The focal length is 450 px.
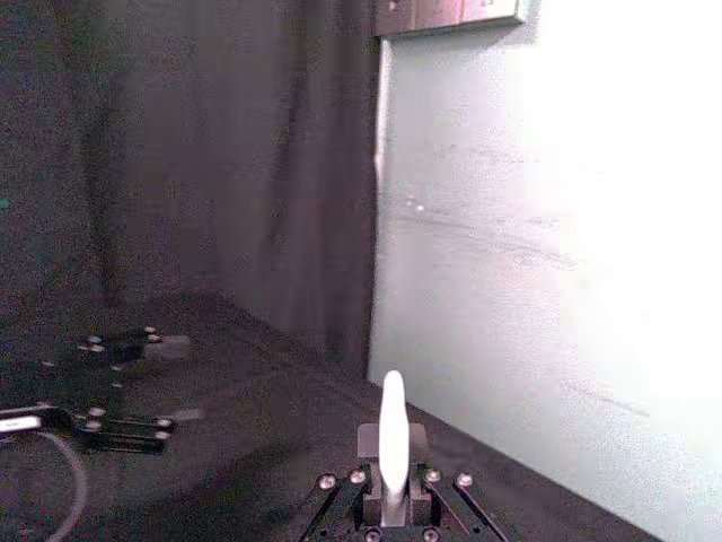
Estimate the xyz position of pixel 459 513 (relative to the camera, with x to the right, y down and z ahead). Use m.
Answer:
(0.028, 0.067, 0.122)

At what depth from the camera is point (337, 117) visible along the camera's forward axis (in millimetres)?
828

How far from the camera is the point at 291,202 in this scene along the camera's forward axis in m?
0.85

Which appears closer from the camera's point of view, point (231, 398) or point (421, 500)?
point (421, 500)

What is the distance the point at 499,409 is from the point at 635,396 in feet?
0.74

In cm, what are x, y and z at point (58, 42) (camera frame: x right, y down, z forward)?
(-41.3, -31.4, 60.2)

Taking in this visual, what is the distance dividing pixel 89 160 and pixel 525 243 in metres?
0.69

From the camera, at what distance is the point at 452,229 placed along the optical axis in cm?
79.9

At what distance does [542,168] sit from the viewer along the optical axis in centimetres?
67.3

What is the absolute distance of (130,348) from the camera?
1.183 feet

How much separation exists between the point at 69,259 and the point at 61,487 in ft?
1.43

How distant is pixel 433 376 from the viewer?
2.896 feet

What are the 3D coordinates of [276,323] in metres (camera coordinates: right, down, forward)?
(-0.172, 0.107, 0.918)

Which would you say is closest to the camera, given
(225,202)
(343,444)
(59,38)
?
(343,444)

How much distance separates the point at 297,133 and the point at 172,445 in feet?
1.90

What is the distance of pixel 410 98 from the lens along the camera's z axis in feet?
2.67

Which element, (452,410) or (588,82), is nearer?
(588,82)

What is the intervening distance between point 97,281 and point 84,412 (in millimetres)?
522

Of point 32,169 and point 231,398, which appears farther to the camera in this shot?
point 32,169

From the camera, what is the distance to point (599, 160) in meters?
0.62

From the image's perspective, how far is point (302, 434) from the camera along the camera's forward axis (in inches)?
18.16

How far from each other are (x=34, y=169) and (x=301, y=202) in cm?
42.3

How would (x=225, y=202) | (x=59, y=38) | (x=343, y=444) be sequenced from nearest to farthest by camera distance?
(x=343, y=444) < (x=59, y=38) < (x=225, y=202)
